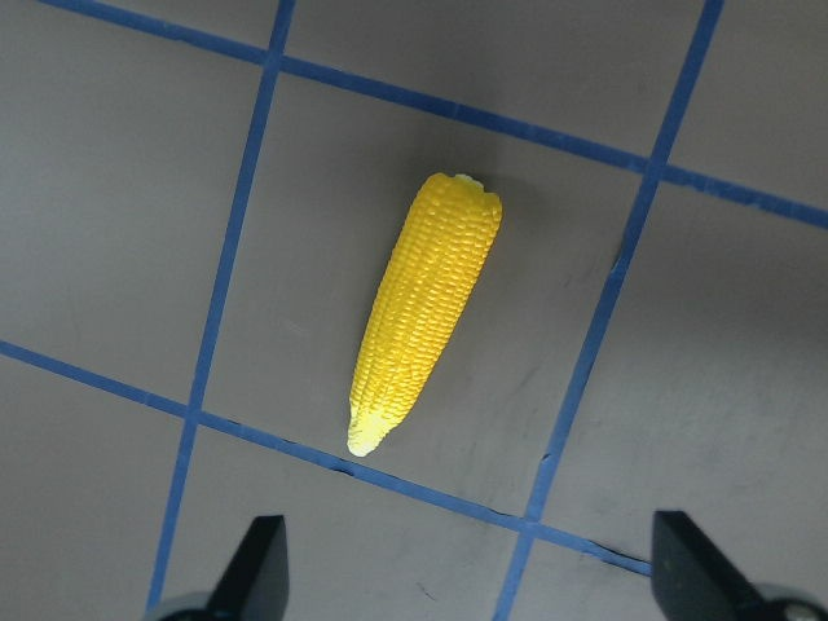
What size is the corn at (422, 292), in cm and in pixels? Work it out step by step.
Real size ~ 18.2 cm
Opposite edges: (355, 454), (470, 179)
Size in the image = sqrt((470 - 355)**2 + (454 - 179)**2) = 298 px
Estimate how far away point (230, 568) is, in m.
0.121
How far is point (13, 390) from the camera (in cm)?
42.7
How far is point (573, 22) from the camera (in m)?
0.341
